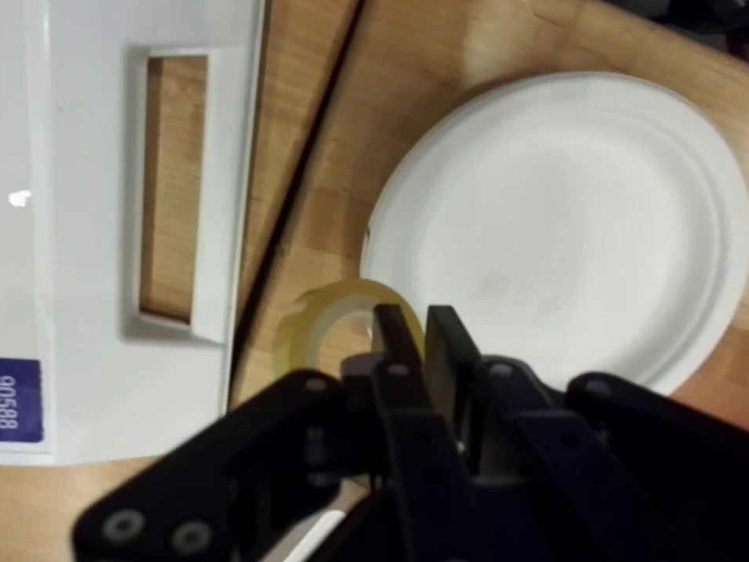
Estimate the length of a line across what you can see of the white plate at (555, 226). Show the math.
Real size ~ 14.7 cm
Opposite edges: (417, 142), (739, 302)
Apparent size = sqrt((739 - 417)**2 + (302 - 142)**2) = 360 px
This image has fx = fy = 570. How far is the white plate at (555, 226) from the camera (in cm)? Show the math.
Depth = focal length * real size / apparent size = 570 * 14.7 / 360 = 23.3 cm
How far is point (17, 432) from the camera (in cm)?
22.4
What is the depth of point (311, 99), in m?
0.221
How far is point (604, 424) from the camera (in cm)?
11.2
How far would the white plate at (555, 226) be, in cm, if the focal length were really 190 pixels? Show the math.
Depth = focal length * real size / apparent size = 190 * 14.7 / 360 = 7.8 cm
